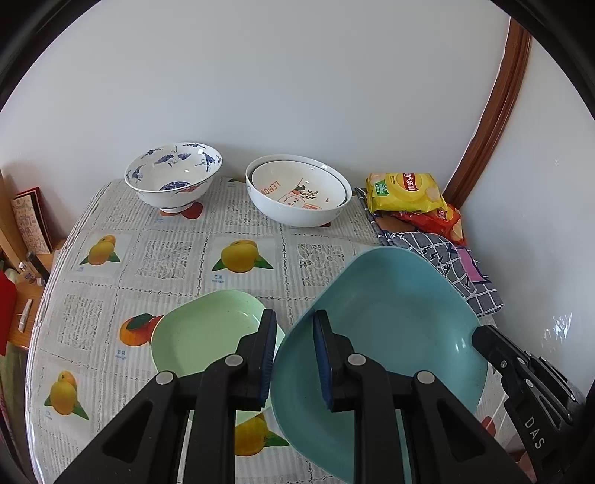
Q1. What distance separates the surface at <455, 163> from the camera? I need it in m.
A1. Estimated at 0.530 meters.

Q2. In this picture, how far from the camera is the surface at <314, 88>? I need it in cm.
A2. I'd say 36.7 centimeters.

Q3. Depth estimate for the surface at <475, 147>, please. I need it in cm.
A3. Depth: 45.4 centimeters.

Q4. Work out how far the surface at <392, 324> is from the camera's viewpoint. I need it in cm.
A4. Around 14.2 centimeters.

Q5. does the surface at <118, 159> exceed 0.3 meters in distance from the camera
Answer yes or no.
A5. Yes.

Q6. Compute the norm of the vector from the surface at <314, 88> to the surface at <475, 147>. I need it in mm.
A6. Roughly 504 millimeters in a straight line.

